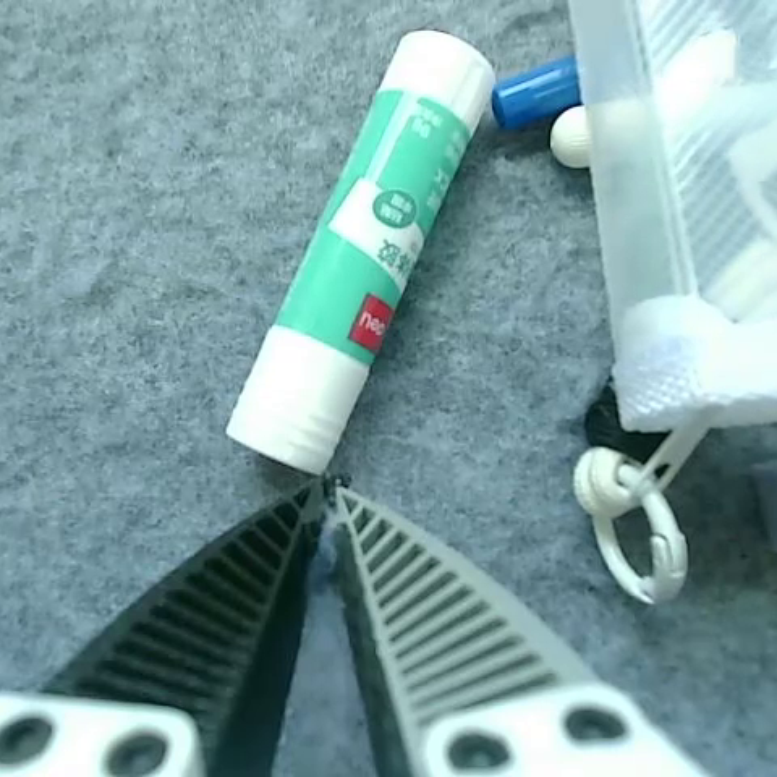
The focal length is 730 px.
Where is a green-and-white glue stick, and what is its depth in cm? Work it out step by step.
Pixel: (366, 243)
Opposite edges: (271, 459), (457, 38)
Apparent size = √((457 − 271)² + (459 − 38)²) = 460 px
Real size ≈ 7.9 cm
Distance from the camera = focal length × real size ÷ apparent size = 730 × 7.9 ÷ 460 = 12.5 cm
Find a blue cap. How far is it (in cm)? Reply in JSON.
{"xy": [536, 89], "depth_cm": 13.6}
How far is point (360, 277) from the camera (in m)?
0.12
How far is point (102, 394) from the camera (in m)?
0.15
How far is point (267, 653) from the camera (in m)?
0.10
